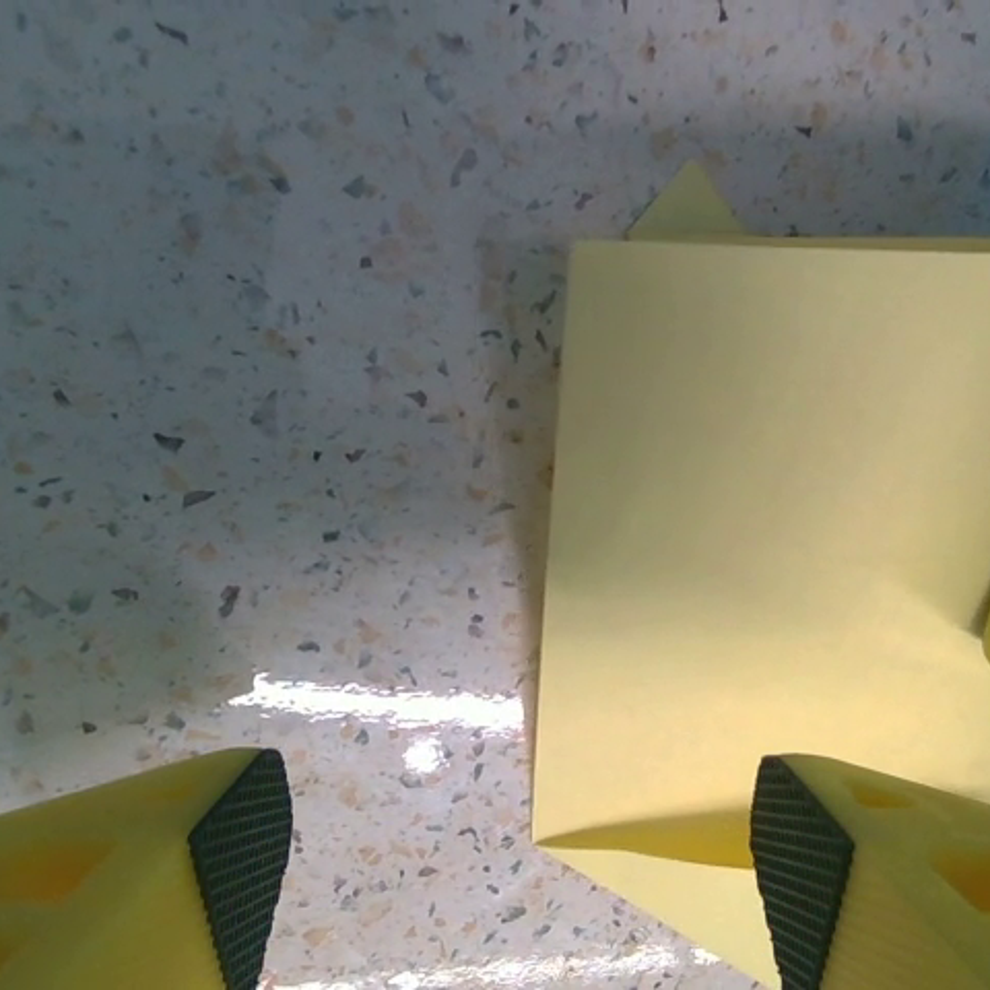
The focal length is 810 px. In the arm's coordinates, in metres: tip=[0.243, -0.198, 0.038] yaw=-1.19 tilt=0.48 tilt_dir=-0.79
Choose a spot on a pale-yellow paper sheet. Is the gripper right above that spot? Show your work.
Pale-yellow paper sheet: pixel (819, 434)
Where the gripper would land: (435, 675)
Error right in the picture ≈ 0.053 m
Error up in the picture ≈ 0.035 m
Picture right, in the arm's axes = (cos(yaw), sin(yaw)) = (cos(-1.19), sin(-1.19)) = (0.372, -0.928)
Picture up, in the arm's axes = (-sin(yaw), cos(yaw)) = (0.928, 0.372)
Move = error right * picture right + error up * picture up = 0.053 * (0.372, -0.928) + 0.035 * (0.928, 0.372) = (0.052, -0.036) m
Goal = tip + move = (0.243, -0.198) + (0.052, -0.036) = (0.295, -0.234) m
Length of the move = sqrt(0.052^2 + (-0.036)^2) = 0.063 m
Lined up (within 0.02 m)? 0.063 >= 0.02, so no
